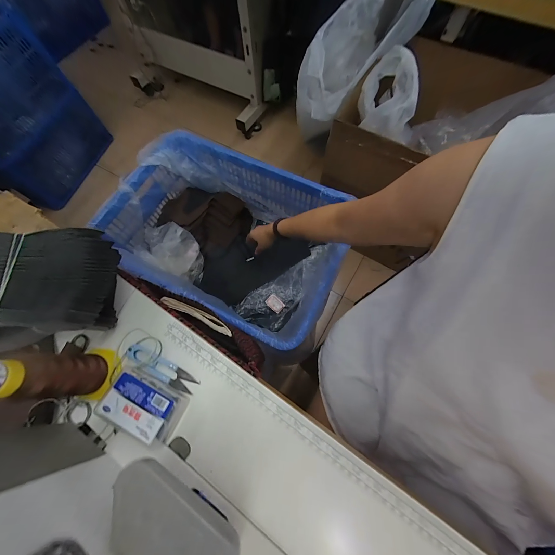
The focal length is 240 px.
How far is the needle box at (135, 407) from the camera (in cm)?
27.9
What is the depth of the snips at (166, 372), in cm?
30.6
